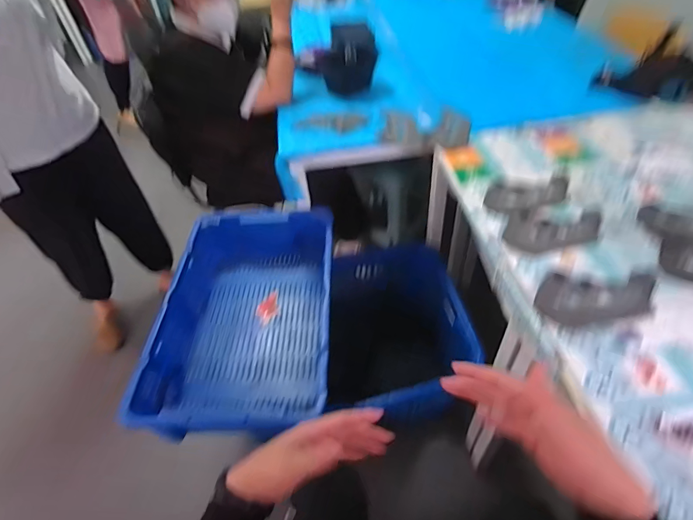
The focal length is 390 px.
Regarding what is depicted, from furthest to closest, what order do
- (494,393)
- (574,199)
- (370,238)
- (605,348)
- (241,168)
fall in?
(370,238) → (241,168) → (574,199) → (605,348) → (494,393)

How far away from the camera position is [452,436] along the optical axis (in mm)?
1201

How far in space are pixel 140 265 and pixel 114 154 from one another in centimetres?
47.0

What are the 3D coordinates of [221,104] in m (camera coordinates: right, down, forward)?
(-0.454, -0.567, 1.438)

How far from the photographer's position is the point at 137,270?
160.7 centimetres

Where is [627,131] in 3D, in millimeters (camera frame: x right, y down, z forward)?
(734, -336, 1029)

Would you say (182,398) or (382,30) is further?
(382,30)

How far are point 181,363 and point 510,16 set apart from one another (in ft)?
6.250

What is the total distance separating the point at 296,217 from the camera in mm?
1245

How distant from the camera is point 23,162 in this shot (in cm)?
105.9

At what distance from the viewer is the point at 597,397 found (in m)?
0.572

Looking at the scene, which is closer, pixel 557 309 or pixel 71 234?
pixel 557 309

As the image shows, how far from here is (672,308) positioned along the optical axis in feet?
2.166

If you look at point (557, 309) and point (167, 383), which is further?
point (167, 383)

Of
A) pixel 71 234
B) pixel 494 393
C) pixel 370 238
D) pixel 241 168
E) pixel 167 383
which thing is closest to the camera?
pixel 494 393

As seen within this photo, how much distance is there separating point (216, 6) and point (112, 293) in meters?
1.142

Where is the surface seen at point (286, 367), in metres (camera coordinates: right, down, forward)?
(-0.165, 0.294, 1.076)

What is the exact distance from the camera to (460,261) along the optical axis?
1.632 metres

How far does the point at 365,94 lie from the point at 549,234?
0.808 metres

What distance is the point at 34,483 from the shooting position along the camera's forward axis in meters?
1.546

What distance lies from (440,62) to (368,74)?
0.565 metres

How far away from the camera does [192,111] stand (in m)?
1.439

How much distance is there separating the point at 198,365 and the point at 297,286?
36.4 cm
